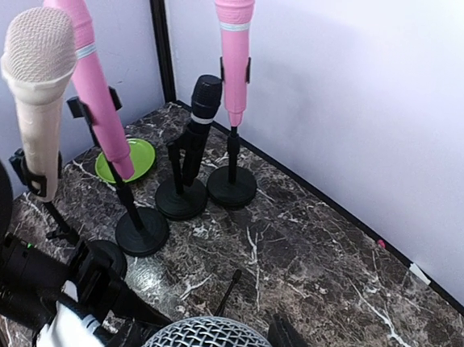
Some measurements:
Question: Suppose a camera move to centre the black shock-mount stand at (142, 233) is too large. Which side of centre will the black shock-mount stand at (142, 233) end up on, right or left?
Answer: right

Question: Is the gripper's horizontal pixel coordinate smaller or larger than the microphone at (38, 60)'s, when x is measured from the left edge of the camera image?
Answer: larger

